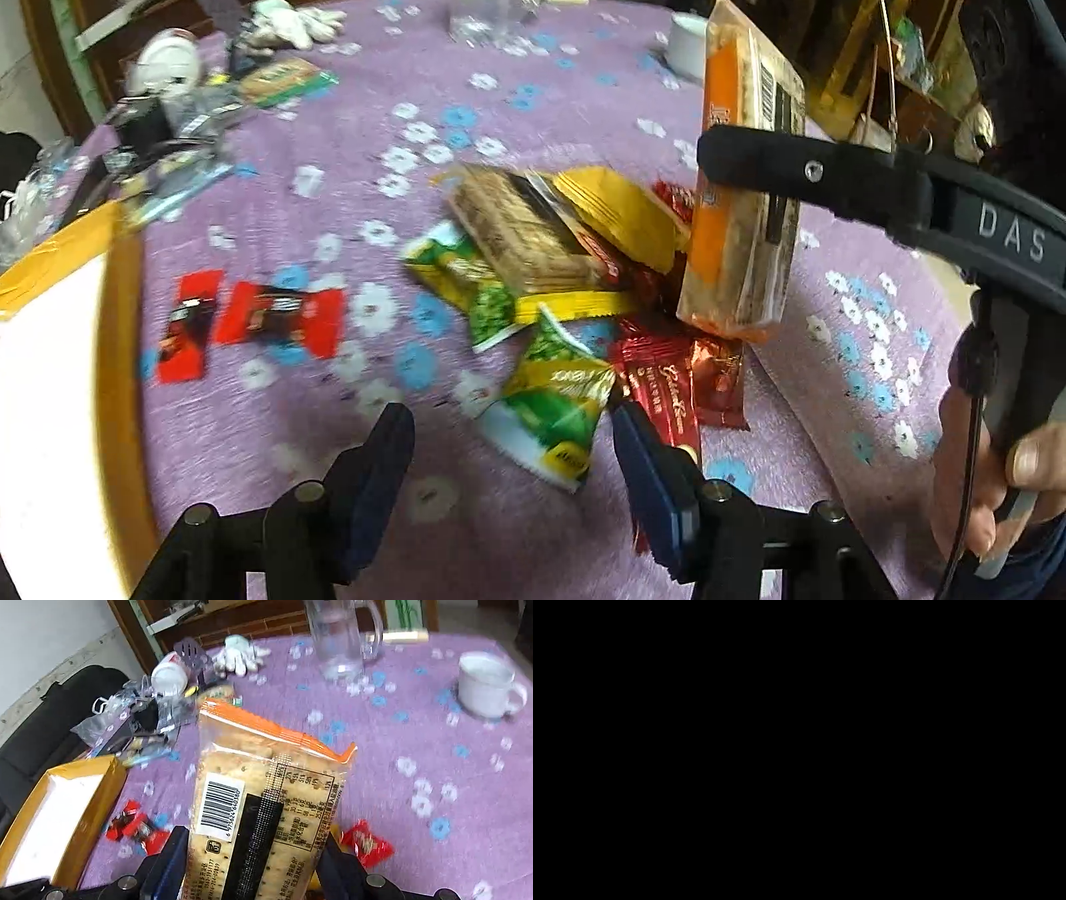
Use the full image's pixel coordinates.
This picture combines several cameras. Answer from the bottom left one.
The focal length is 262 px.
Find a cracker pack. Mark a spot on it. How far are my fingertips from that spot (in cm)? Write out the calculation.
Where the fingertips would meet: pixel (251, 835), depth ≈ 12.9 cm
Cracker pack: pixel (263, 828), depth ≈ 10.2 cm
Ahead = object depth − fingertip depth = 10.2 − 12.9 = -2.7 cm
Right of the fingertips ≈ 0.5 cm
Down from the fingertips ≈ -1.0 cm
Straight-line distance = √(ahead² + right² + down²) = √((-2.7)² + 0.5² + (-1.0)²) = 2.9 cm
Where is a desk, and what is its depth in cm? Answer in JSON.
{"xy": [455, 794], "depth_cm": 19.3}
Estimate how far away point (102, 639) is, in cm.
151.0
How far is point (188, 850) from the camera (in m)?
0.11
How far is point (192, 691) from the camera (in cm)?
52.8
